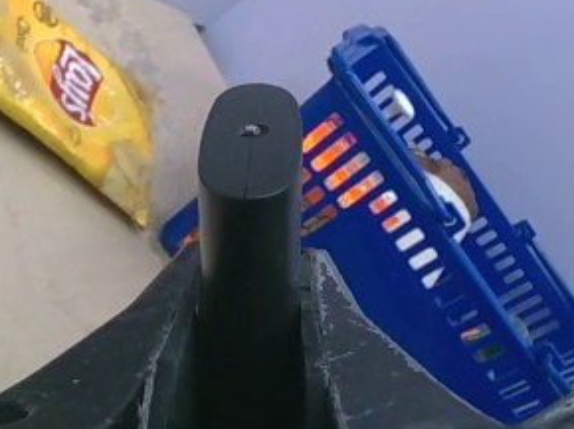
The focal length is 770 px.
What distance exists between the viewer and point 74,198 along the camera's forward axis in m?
0.55

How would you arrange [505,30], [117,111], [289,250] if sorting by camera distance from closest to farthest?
[289,250], [117,111], [505,30]

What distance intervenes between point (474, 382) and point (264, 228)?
1.632ft

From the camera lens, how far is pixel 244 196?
9.6 centimetres

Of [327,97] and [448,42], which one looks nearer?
[327,97]

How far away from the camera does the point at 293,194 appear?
0.331ft

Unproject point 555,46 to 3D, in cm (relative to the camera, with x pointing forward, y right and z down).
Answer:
(81.7, 29.1, -18.2)

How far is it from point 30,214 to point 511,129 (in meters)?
0.54

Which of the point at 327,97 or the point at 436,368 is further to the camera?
the point at 436,368

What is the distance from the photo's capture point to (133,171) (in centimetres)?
58.2

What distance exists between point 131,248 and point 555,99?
0.49m

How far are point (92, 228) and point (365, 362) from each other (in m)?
0.47

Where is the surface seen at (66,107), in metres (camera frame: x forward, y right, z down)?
(0.559, -0.160, -0.078)

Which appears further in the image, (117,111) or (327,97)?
(117,111)

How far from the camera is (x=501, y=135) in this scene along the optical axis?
841mm

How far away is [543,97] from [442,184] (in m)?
0.23

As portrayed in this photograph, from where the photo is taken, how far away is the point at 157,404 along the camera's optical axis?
89 millimetres

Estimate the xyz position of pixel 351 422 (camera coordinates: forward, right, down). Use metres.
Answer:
(0.076, 0.006, 0.020)

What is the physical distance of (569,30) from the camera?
2.662 feet

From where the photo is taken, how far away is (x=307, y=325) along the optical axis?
0.367ft

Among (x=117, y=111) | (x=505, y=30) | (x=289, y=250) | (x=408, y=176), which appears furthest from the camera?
(x=505, y=30)

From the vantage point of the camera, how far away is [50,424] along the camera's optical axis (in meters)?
0.07

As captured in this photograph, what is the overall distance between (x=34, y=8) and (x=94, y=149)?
136mm
